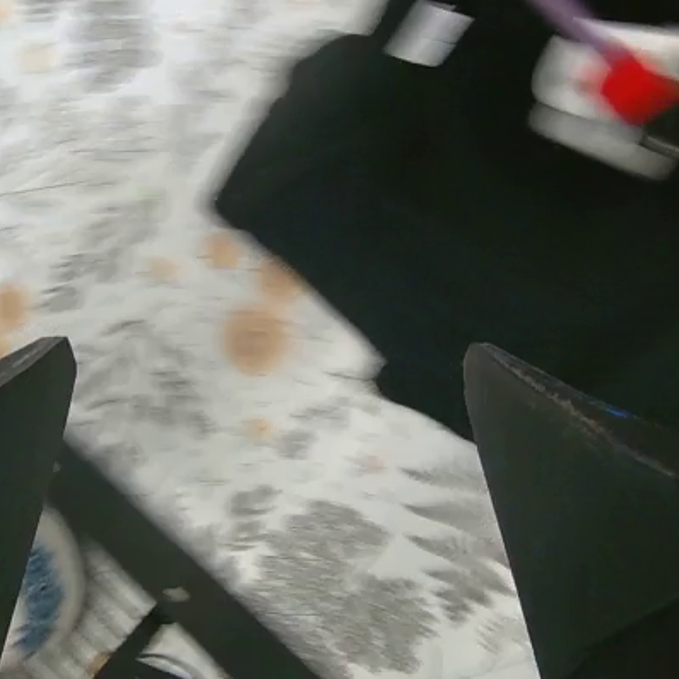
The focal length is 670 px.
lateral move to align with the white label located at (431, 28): Right by 8.4 cm.
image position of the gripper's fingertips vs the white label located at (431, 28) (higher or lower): Lower.
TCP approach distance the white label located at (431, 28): 24.3 cm.
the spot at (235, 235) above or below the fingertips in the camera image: Above.
